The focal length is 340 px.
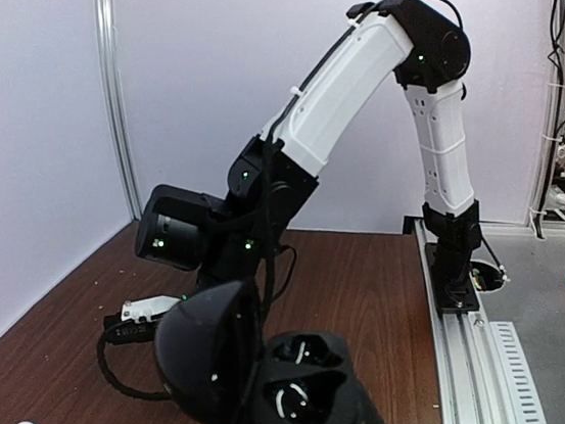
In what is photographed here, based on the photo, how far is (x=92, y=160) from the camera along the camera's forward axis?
0.751 meters

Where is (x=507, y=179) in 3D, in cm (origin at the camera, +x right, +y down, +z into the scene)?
(49.1, -7.4, 63.9)

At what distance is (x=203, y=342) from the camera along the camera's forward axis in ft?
0.224

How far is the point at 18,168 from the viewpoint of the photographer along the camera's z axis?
539 mm

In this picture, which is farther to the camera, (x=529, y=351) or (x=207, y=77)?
(x=207, y=77)

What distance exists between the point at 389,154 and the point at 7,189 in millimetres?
780

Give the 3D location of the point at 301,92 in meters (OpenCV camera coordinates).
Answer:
(0.018, -0.113, 0.313)

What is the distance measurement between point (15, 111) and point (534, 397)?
0.955 meters

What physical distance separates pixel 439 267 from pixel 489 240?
21.2cm

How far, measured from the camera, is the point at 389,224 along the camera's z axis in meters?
0.766

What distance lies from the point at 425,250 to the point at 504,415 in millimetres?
369

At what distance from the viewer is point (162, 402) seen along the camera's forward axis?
0.362 meters

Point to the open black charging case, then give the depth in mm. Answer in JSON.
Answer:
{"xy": [299, 395], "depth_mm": 71}

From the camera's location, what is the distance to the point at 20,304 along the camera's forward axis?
0.527m

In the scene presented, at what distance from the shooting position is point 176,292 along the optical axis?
567 millimetres

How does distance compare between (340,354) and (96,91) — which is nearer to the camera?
(340,354)

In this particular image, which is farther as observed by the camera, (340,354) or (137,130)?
(137,130)

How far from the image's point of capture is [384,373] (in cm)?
38.5
